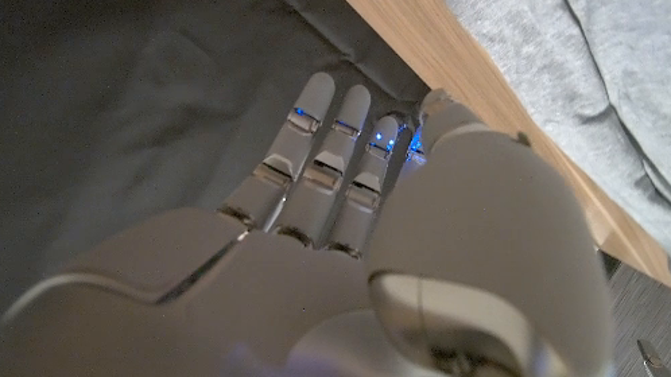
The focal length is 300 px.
| range to the shorts at pixel (667,77) | 12.7 centimeters |
| range to the spot at (34,113) | 33.0 centimeters |
| range to the spot at (235,125) | 37.4 centimeters |
| range to the spot at (125,210) | 37.4 centimeters |
| range to the spot at (11,218) | 35.2 centimeters |
| range to the spot at (72,202) | 36.0 centimeters |
| camera-to-spot at (515,47) distance | 18.6 centimeters |
| 3D distance between the shorts at pixel (667,77) and the spot at (487,77) | 16.1 centimeters |
